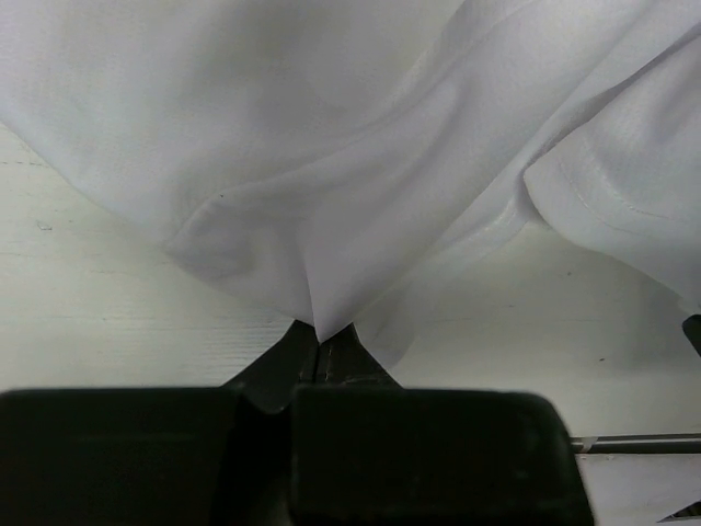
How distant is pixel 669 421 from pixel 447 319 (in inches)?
6.71

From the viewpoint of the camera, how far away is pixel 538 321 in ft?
0.574

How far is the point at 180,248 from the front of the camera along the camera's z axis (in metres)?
0.136

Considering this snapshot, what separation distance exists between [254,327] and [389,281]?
2.14 inches

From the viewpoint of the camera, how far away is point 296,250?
141 mm

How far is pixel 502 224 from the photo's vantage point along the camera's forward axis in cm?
14.3

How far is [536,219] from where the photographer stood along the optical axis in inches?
5.64

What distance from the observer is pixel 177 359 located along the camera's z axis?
0.560ft

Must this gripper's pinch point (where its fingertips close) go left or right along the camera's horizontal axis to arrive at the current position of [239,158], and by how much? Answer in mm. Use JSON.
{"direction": "left", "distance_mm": 24}

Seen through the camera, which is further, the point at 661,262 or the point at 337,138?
the point at 661,262

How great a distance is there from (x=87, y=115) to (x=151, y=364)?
0.099 m

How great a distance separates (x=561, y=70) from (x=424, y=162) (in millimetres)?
41

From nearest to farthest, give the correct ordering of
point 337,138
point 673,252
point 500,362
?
point 337,138, point 673,252, point 500,362

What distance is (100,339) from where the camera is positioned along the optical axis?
0.526 ft

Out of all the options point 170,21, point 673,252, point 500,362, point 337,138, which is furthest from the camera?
point 500,362

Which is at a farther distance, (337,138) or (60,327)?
(60,327)

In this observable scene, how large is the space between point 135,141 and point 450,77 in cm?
8.6

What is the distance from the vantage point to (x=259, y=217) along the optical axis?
0.435 ft

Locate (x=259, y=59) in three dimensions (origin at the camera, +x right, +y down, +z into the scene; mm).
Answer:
(-21, -52, 106)

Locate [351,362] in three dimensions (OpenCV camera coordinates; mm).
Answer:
(2, 21, 93)

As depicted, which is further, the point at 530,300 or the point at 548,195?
the point at 530,300

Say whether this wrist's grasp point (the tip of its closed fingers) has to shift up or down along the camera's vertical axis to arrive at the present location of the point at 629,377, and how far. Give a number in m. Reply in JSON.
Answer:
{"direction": "down", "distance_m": 0.037}

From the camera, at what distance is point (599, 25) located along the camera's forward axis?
105mm

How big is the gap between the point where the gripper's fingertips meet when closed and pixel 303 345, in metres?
0.045

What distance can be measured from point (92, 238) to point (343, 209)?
79 mm

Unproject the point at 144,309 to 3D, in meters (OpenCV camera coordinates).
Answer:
(-0.071, 0.015, 0.153)

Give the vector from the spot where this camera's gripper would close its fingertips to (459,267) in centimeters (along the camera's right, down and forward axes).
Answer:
(4.7, -1.6, 0.4)
